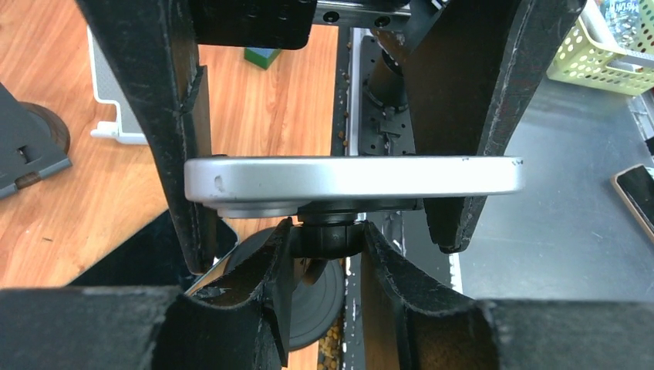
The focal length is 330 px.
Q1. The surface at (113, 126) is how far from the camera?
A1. 29.0 centimetres.

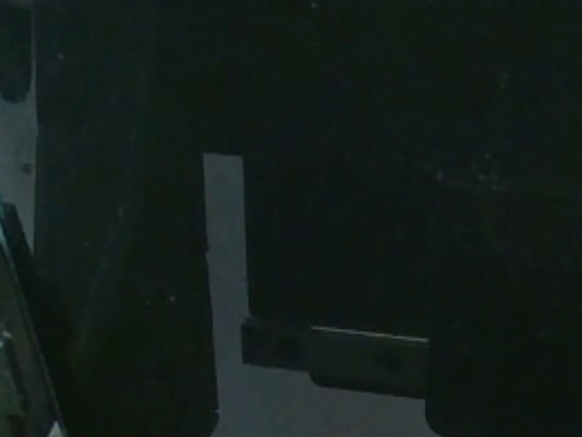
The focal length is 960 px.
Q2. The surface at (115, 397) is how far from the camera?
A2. 11.5 centimetres.

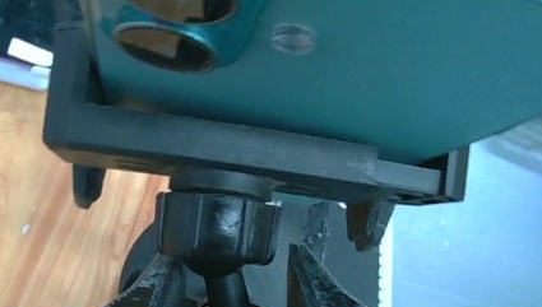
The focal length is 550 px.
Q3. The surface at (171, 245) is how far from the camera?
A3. 12.2 centimetres.

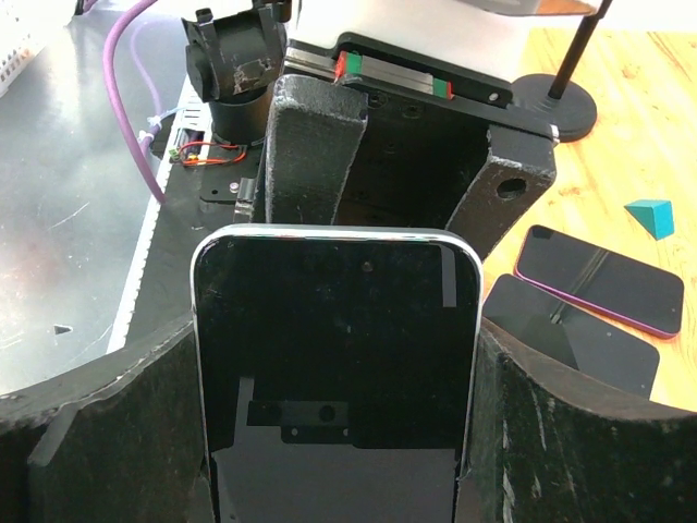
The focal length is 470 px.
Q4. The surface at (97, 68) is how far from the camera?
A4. 57.7 centimetres.

